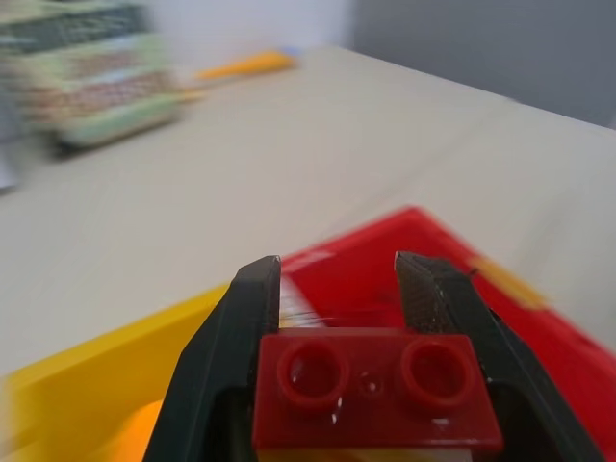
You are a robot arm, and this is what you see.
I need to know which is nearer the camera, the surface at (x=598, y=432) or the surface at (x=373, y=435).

The surface at (x=373, y=435)

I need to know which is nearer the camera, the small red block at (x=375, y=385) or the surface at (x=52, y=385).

The small red block at (x=375, y=385)

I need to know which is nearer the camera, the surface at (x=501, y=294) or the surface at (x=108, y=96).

The surface at (x=501, y=294)

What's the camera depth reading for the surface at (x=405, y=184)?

391 mm

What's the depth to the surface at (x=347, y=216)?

351 mm

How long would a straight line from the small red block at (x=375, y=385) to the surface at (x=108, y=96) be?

499 mm

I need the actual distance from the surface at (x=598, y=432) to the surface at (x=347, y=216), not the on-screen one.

230 mm

